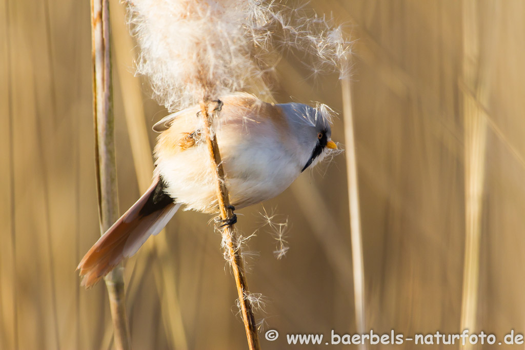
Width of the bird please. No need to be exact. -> 5 centimetres
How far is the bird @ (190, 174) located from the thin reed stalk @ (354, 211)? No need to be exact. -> 8 centimetres
